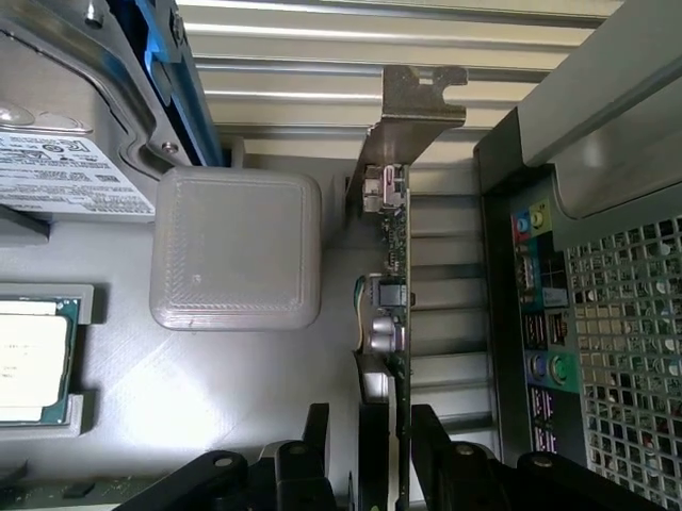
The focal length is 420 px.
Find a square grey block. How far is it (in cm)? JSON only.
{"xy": [234, 250], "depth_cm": 7.0}
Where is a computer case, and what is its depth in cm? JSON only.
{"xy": [597, 96], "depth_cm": 14.1}
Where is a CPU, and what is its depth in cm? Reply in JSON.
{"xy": [32, 357], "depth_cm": 17.5}
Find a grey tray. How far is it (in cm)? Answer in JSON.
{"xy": [213, 415], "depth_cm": 19.5}
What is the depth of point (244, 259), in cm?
7.0
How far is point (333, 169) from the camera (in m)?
0.226
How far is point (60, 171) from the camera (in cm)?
13.3
